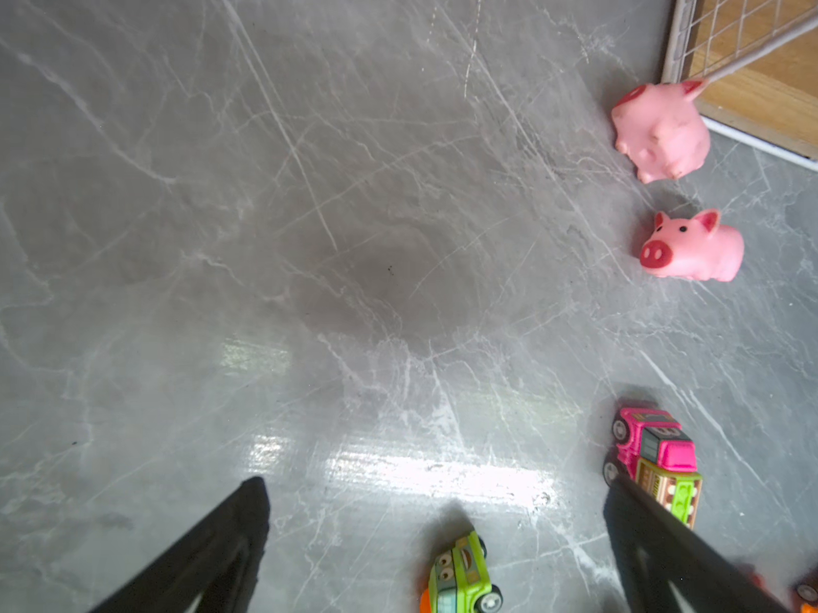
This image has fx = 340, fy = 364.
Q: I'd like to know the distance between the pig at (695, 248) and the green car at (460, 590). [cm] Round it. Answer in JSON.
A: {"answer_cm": 18}
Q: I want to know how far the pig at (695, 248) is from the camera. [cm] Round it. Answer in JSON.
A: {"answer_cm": 16}
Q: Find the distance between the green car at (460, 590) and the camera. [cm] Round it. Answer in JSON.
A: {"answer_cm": 15}
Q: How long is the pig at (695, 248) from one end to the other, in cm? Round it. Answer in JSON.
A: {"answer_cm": 4}
